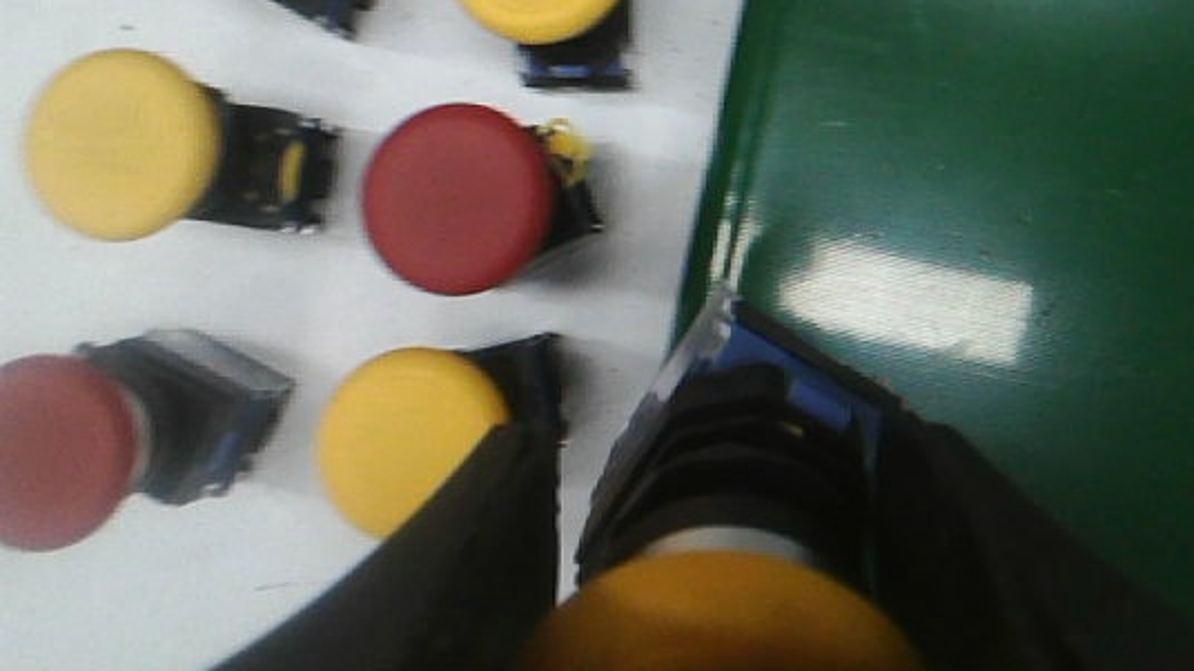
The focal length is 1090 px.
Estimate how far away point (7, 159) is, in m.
0.293
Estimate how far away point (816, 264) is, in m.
0.218
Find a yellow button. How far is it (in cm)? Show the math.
Location: (125, 139)
Opposite edges: (63, 222), (177, 70)
Size in pixels = √((177 - 63)² + (222 - 70)²) = 190 px
Actual size ≈ 3.7 cm
Depth = focal length · actual size / size in pixels = 1090 · 3.7 / 190 = 21.2 cm
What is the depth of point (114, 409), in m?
0.217
